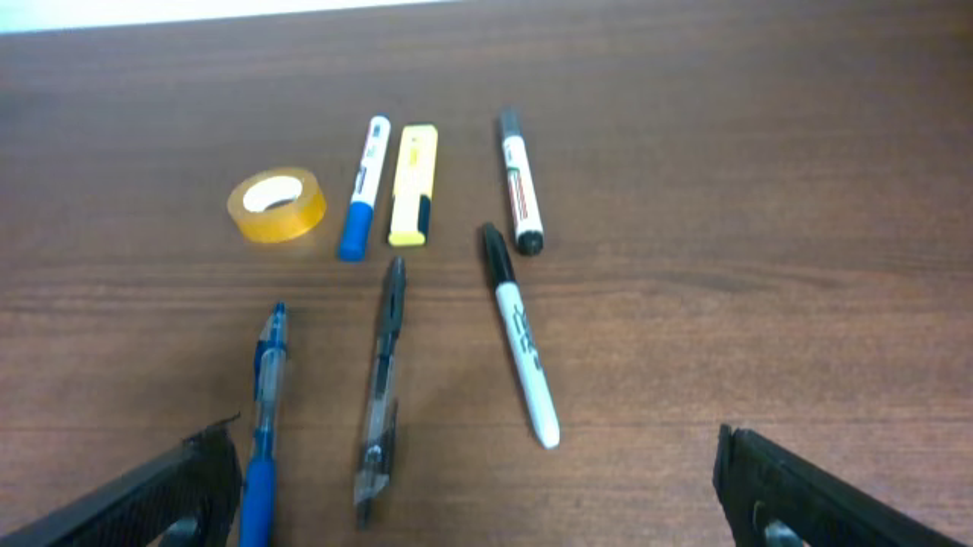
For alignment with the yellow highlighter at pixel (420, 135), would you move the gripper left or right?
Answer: Left, that's it.
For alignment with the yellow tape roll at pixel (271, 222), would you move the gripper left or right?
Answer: Left, that's it.
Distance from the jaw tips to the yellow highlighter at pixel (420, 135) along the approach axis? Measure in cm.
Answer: 28.7 centimetres along the approach axis.
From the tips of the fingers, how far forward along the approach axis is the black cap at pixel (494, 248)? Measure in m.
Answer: 0.192 metres in the pointing direction.
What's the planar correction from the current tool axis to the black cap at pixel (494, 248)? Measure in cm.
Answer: Shift 0.6 centimetres right and 3.4 centimetres down.
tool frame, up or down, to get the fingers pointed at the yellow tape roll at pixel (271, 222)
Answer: It's down in the gripper's frame.
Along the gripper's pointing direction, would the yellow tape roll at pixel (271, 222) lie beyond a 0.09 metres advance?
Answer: Yes
